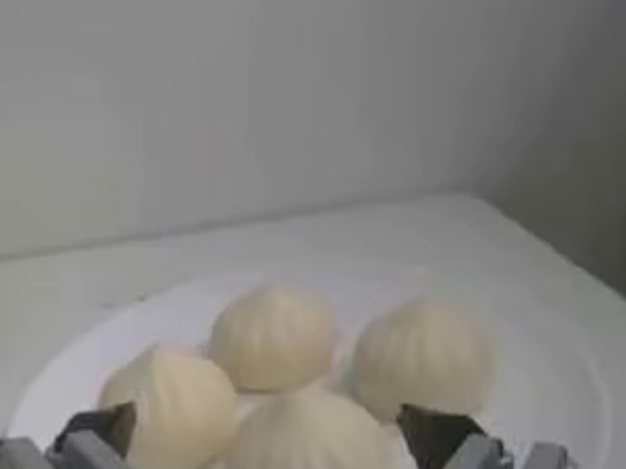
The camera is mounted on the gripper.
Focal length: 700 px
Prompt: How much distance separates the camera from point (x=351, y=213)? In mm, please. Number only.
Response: 728

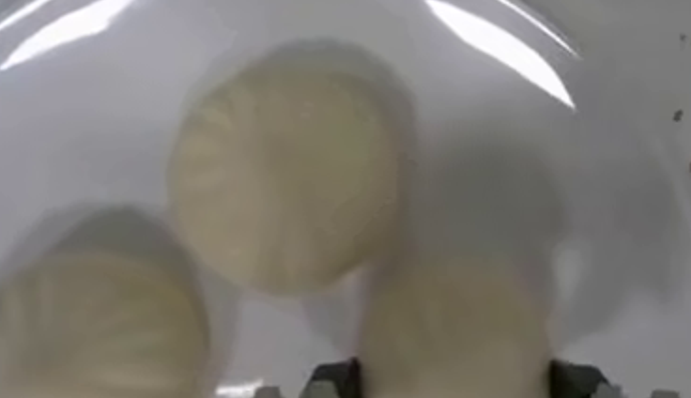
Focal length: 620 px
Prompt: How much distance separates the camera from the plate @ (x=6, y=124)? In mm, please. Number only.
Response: 238

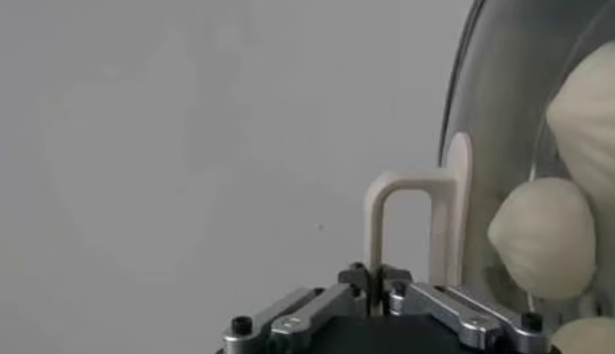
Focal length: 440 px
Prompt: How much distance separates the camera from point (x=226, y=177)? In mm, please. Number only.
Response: 528

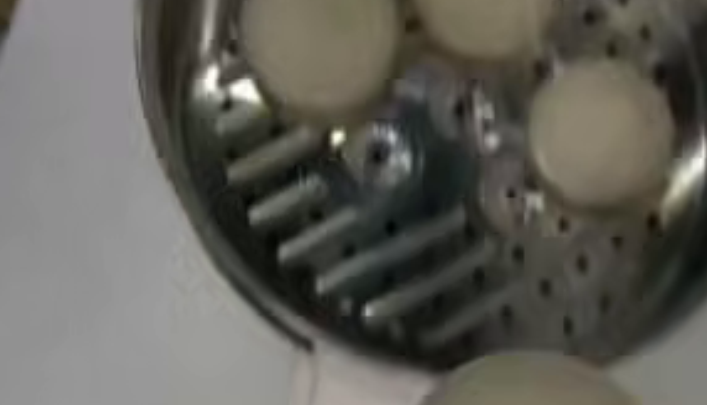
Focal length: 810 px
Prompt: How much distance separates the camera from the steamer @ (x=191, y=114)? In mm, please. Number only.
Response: 417

